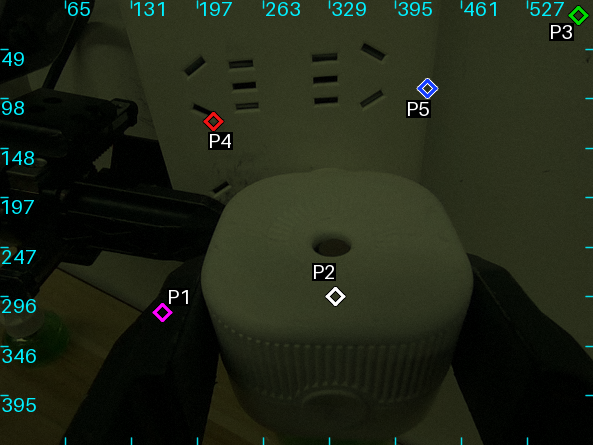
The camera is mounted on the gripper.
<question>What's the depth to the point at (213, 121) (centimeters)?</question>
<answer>I'd estimate 12 cm.</answer>
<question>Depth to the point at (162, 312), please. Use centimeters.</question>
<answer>7 cm or so.</answer>
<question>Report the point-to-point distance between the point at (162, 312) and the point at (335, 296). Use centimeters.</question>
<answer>Estimated: 3 cm.</answer>
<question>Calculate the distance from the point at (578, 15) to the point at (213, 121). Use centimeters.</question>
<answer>I get 13 cm.</answer>
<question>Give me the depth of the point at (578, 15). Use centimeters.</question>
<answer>Looks like 12 cm.</answer>
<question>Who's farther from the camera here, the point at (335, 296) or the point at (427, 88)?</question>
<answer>The point at (427, 88) is farther.</answer>
